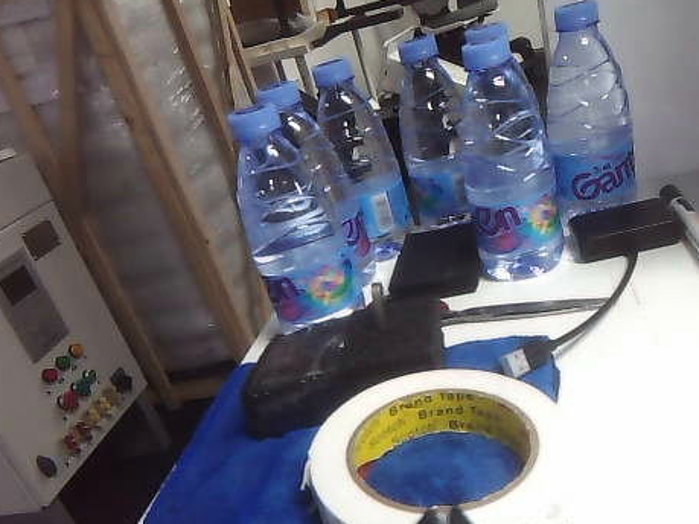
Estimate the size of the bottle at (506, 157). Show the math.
Real size: about 16.7 cm
Edges: (491, 39), (522, 278)
Apparent size = sqrt((522 - 491)^2 + (278 - 39)^2) = 241 px
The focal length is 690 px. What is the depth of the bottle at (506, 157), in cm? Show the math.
Distance from the camera = focal length * real size / apparent size = 690 * 16.7 / 241 = 47.8 cm
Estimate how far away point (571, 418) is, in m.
0.378
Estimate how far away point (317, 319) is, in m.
0.505
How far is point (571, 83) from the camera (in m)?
0.526
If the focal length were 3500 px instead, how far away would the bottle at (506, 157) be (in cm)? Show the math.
Distance from the camera = focal length * real size / apparent size = 3500 * 16.7 / 241 = 242.5 cm
